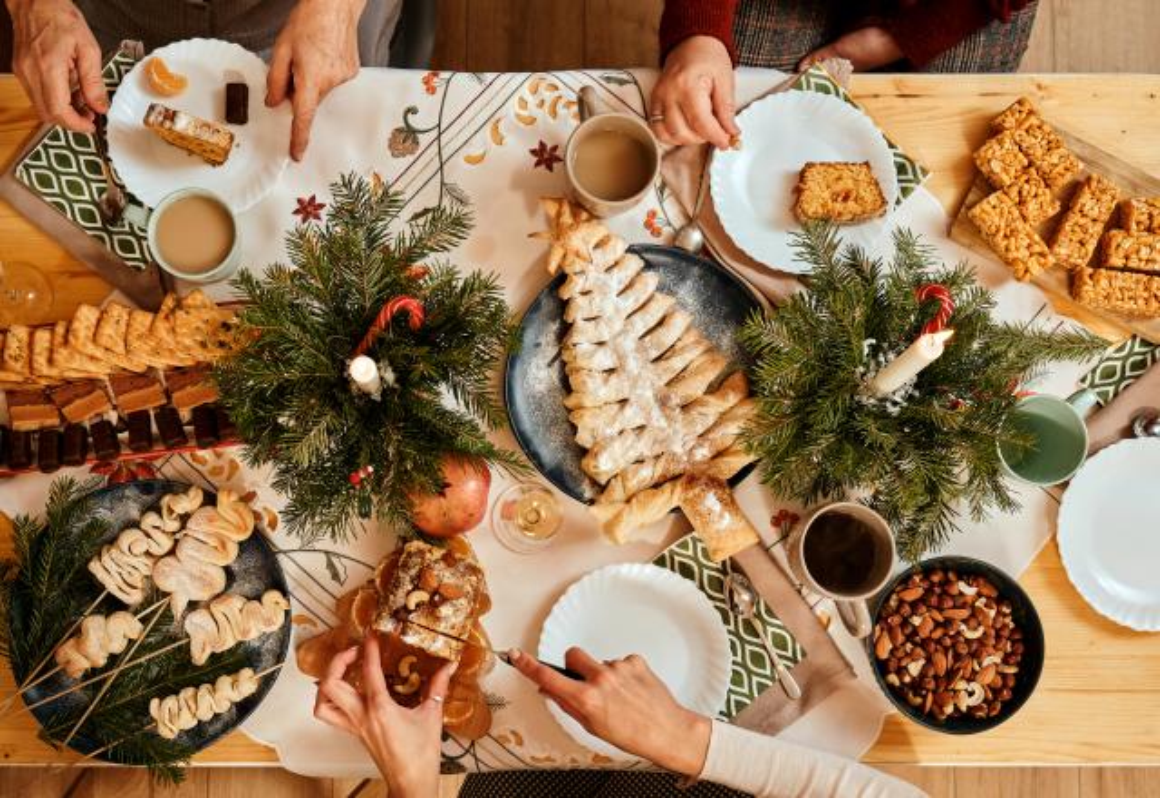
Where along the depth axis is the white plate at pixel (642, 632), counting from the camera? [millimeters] 1207 mm.
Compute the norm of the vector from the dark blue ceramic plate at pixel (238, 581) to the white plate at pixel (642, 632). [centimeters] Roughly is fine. 41 cm.
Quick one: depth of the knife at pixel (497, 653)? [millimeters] 1145 mm.
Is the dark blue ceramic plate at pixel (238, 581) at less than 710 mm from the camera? No.
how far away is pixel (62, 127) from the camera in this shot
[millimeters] 1216 mm.
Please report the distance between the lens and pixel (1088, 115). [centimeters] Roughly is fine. 126 cm.
